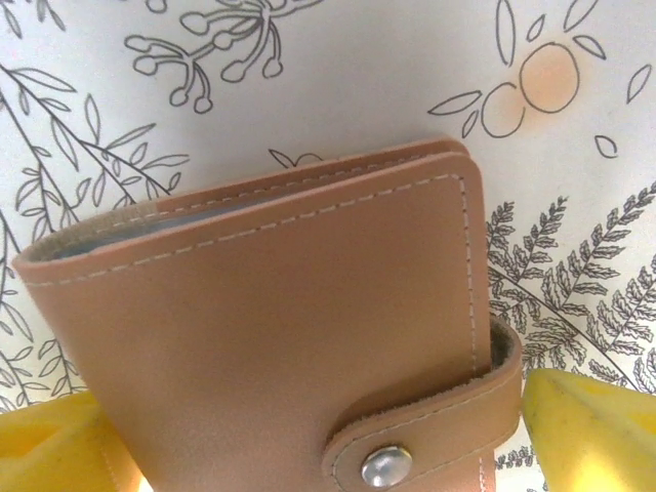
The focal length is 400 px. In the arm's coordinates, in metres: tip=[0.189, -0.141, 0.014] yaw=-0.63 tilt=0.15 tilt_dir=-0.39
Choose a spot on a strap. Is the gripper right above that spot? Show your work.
Strap: pixel (431, 431)
Going straight down, the gripper lands at: (339, 392)
Offset right in the picture ≈ 0.014 m
Offset up in the picture ≈ 0.008 m (measured parallel to the ground, though from here the point appears below the landing spot)
Picture right, in the arm's axes = (cos(yaw), sin(yaw)) = (cos(-0.63), sin(-0.63)) = (0.808, -0.589)
Picture up, in the arm's axes = (-sin(yaw), cos(yaw)) = (0.589, 0.808)
Move = offset right * picture right + offset up * picture up = 0.014 * (0.808, -0.589) + 0.008 * (0.589, 0.808) = (0.016, -0.002) m
New position = tip + move = (0.189, -0.141) + (0.016, -0.002) = (0.205, -0.143) m
Distance to move = sqrt(0.016^2 + (-0.002)^2) = 0.016 m
Lined up (within 0.02 m)? 0.016 < 0.02, so yes
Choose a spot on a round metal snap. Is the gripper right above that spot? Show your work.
Round metal snap: pixel (385, 466)
Going straight down, the gripper lands at: (339, 392)
Offset right in the picture ≈ 0.005 m
Offset up in the picture ≈ 0.004 m
Picture right, in the arm's axes = (cos(yaw), sin(yaw)) = (cos(-0.63), sin(-0.63)) = (0.808, -0.589)
Picture up, in the arm's axes = (-sin(yaw), cos(yaw)) = (0.589, 0.808)
Move = offset right * picture right + offset up * picture up = 0.005 * (0.808, -0.589) + 0.004 * (0.589, 0.808) = (0.006, 0.000) m
New position = tip + move = (0.189, -0.141) + (0.006, 0.000) = (0.195, -0.141) m
Distance to move = sqrt(0.006^2 + 0.000^2) = 0.006 m
Lined up (within 0.02 m)? 0.006 < 0.02, so yes
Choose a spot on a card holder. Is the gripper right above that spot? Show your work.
Card holder: pixel (276, 338)
Going straight down, the gripper lands at: (339, 392)
Offset right in the picture ≈ -0.012 m
Offset up in the picture ≈ 0.031 m
Picture right, in the arm's axes = (cos(yaw), sin(yaw)) = (cos(-0.63), sin(-0.63)) = (0.808, -0.589)
Picture up, in the arm's axes = (-sin(yaw), cos(yaw)) = (0.589, 0.808)
Move = offset right * picture right + offset up * picture up = -0.012 * (0.808, -0.589) + 0.031 * (0.589, 0.808) = (0.009, 0.032) m
New position = tip + move = (0.189, -0.141) + (0.009, 0.032) = (0.198, -0.109) m
Distance to move = sqrt(0.009^2 + 0.032^2) = 0.033 m
Lined up (within 0.02 m)? 0.033 >= 0.02, so no
